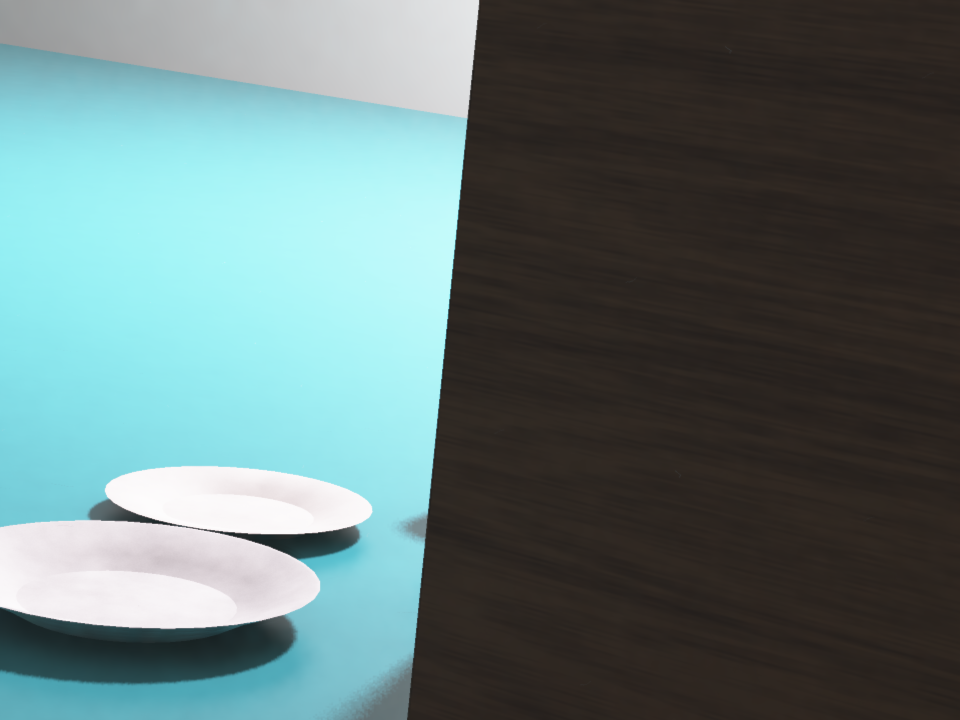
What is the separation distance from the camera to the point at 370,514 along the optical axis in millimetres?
1746

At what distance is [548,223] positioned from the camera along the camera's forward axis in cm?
114.9

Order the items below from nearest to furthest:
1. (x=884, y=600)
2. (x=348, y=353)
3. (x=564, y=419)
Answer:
(x=884, y=600), (x=564, y=419), (x=348, y=353)

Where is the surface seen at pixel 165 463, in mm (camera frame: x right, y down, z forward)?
(-245, 81, 1901)

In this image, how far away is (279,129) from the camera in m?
4.736

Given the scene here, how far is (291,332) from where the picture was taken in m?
2.533

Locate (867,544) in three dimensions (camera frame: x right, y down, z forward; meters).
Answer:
(0.170, 0.081, 1.074)

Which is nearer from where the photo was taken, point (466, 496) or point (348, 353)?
point (466, 496)

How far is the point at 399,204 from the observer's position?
3.729 metres

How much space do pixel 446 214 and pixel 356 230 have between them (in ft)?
1.024

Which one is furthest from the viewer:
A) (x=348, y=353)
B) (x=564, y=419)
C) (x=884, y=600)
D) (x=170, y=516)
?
(x=348, y=353)

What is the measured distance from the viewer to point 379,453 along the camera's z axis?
2013 millimetres

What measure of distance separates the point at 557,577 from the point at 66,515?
642 millimetres

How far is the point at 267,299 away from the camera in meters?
2.724

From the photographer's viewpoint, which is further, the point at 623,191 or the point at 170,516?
the point at 170,516

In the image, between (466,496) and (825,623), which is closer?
(825,623)

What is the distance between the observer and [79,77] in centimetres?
547.7

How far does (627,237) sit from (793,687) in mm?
218

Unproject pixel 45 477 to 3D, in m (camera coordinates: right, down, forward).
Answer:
(-0.324, 0.088, 1.818)

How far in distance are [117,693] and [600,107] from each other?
45.5 cm

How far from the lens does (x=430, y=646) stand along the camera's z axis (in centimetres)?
121.0

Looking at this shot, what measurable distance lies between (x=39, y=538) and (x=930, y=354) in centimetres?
72.7

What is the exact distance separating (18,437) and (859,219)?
103.2 cm
